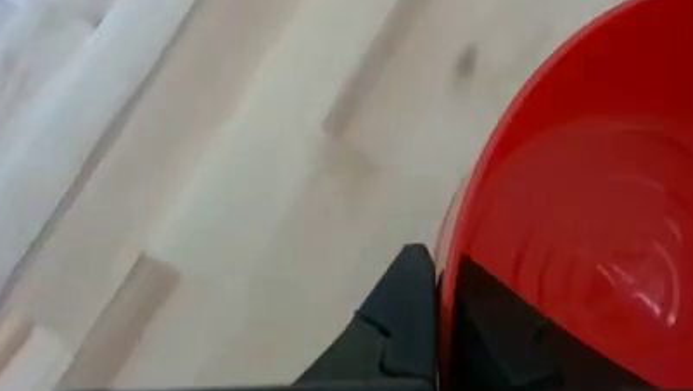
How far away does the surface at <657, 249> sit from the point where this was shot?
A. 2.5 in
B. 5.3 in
B

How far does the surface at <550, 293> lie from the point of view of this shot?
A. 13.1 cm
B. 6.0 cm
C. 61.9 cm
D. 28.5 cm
A

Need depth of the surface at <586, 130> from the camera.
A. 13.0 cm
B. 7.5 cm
A

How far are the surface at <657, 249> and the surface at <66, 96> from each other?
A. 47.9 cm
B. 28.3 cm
B

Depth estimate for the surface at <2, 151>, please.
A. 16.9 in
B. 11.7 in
B

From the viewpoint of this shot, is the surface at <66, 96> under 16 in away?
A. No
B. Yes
B

